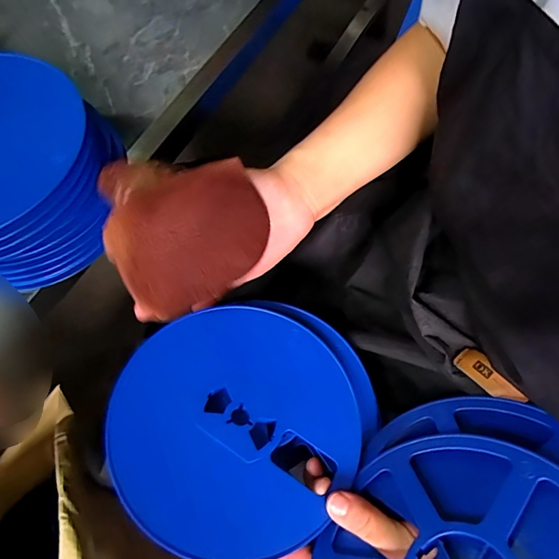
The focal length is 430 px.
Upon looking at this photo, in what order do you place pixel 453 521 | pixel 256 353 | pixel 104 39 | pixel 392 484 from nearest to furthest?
pixel 453 521 < pixel 392 484 < pixel 256 353 < pixel 104 39

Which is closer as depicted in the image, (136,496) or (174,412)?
(136,496)

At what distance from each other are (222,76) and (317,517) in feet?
1.493

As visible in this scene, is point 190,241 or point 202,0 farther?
point 202,0

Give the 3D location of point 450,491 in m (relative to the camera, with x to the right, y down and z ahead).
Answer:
(0.108, 0.134, 0.268)

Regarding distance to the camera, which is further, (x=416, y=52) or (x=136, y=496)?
(x=416, y=52)

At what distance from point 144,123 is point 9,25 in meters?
0.228

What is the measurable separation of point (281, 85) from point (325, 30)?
0.708 ft

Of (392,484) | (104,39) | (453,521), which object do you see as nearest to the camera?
(453,521)

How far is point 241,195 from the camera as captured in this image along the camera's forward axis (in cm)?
30.2

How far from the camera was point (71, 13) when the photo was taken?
20.55 inches

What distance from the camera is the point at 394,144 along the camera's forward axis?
0.359 m

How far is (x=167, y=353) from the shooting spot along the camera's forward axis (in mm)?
319

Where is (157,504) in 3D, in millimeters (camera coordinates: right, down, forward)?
(-75, 137, 259)

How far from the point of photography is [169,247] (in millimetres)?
276

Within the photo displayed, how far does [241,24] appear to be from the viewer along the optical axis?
0.521 m

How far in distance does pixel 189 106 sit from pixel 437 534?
0.449 meters

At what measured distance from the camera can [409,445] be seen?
29.9 cm

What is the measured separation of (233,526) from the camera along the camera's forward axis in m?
0.265

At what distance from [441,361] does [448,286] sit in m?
0.065

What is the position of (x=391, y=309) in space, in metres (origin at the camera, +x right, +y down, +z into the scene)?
(0.106, 0.028, 0.402)

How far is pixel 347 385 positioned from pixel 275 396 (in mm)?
57

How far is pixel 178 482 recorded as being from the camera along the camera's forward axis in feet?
0.889
